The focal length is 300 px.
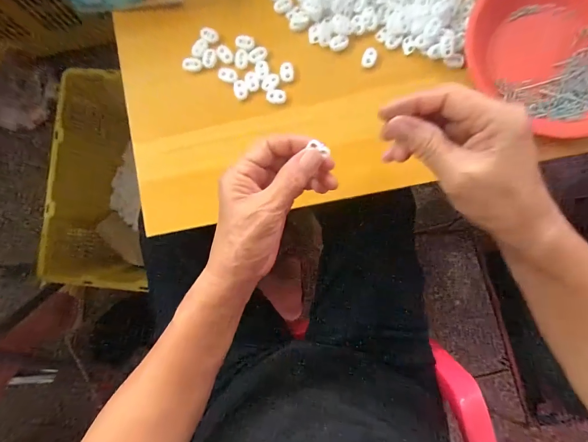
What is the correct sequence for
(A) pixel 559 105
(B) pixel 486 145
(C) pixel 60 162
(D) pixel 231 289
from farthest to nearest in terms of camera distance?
1. (C) pixel 60 162
2. (A) pixel 559 105
3. (D) pixel 231 289
4. (B) pixel 486 145

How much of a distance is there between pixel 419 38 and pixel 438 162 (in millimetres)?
213

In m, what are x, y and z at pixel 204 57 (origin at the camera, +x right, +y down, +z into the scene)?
(-0.105, -0.192, 0.346)

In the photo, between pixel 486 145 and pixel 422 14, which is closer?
pixel 486 145

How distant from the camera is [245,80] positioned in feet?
1.128

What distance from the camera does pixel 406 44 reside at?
34.0 cm

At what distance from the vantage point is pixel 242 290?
0.835 feet

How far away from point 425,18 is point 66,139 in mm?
731

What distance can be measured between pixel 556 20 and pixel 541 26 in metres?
0.022

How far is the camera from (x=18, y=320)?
60.5cm

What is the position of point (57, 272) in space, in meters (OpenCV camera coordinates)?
(-0.524, 0.115, 0.656)

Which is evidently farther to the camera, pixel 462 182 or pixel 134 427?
pixel 134 427

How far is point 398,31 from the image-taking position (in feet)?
1.108

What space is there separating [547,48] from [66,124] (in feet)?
2.813

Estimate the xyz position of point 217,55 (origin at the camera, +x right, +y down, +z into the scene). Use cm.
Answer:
(-9.0, -19.4, 34.6)

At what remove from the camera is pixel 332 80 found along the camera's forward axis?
347 millimetres

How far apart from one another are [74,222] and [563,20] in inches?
35.99

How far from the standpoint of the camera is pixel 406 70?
344mm

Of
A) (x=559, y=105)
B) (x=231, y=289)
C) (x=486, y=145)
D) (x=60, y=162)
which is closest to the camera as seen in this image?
(x=486, y=145)

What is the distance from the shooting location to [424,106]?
204 millimetres

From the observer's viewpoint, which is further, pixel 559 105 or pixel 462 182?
pixel 559 105

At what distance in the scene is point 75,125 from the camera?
0.673 m

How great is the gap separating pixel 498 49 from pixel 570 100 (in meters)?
0.096
